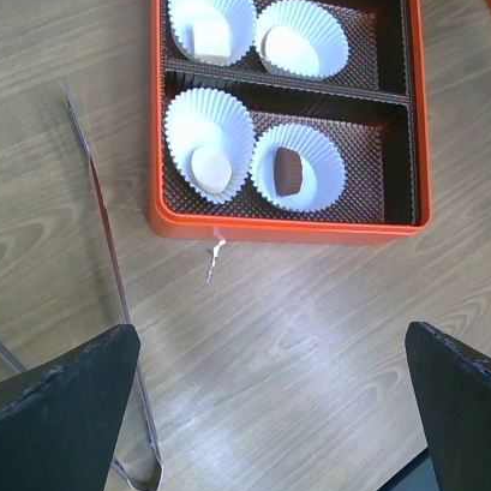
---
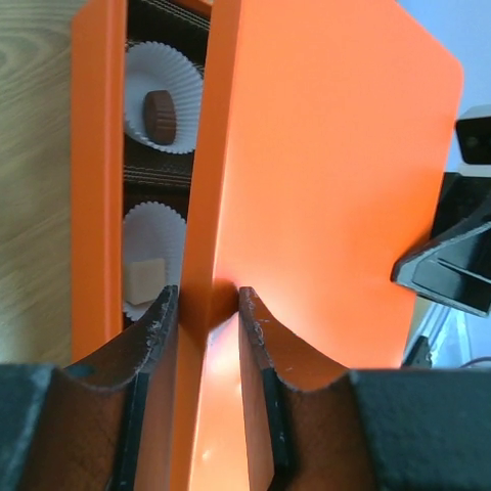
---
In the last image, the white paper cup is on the left.
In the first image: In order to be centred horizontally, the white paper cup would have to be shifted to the left.
